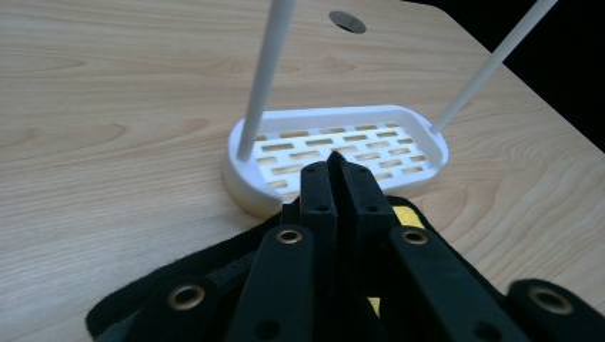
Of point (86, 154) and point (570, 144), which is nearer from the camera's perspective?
point (86, 154)

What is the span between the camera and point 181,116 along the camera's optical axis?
0.207m

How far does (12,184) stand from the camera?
0.486ft

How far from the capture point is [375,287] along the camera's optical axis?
79 mm

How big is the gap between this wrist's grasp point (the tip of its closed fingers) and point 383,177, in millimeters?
110

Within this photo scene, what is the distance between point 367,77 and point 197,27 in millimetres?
167

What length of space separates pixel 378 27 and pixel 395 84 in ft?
0.401

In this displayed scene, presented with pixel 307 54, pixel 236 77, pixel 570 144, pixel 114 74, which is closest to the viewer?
pixel 114 74

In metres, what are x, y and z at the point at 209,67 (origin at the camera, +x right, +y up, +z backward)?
(-0.074, 0.082, -0.245)

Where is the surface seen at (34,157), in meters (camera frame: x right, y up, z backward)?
(-0.139, 0.007, -0.159)

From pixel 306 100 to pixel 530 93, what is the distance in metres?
0.354

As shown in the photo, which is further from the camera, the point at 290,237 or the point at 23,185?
the point at 23,185

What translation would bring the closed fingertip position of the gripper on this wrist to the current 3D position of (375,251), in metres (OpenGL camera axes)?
(0.009, -0.013, 0.036)

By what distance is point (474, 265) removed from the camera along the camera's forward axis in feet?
0.682

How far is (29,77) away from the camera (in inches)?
7.39

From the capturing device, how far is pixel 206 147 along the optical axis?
197 millimetres

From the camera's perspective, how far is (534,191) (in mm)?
284

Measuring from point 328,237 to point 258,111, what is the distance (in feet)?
0.258

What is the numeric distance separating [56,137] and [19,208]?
0.147ft

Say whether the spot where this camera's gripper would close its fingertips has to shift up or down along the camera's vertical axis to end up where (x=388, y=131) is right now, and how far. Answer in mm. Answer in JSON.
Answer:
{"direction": "up", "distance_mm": 39}

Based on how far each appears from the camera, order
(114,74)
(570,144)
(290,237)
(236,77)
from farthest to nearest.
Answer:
(570,144), (236,77), (114,74), (290,237)

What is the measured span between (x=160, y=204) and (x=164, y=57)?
5.13 inches

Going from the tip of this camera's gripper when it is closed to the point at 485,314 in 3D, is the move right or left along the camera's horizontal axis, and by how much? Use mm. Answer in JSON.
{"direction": "right", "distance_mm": 20}

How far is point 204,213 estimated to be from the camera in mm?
170

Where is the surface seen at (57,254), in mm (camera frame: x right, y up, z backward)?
(-109, -37, -137)

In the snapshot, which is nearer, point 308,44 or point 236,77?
point 236,77

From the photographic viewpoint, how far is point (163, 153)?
185 millimetres
